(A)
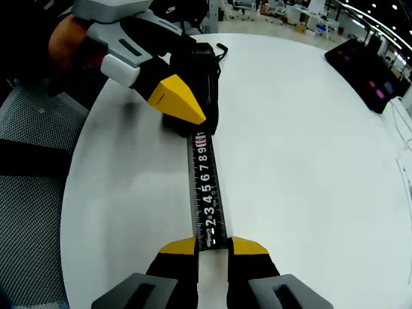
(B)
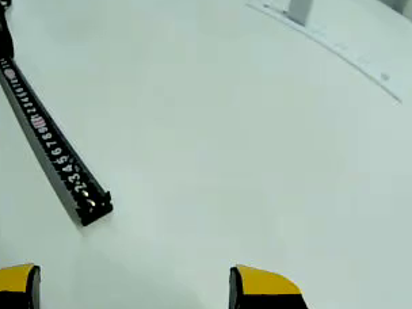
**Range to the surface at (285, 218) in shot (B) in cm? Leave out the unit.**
20.9

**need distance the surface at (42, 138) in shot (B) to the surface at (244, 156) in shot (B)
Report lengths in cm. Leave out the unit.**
16.5

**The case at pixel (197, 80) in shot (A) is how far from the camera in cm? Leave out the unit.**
13.9

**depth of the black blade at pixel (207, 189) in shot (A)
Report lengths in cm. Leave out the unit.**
12.4

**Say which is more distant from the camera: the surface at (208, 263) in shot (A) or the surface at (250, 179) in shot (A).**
surface at (250, 179) in shot (A)

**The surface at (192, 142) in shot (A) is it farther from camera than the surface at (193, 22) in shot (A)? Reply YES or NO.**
NO

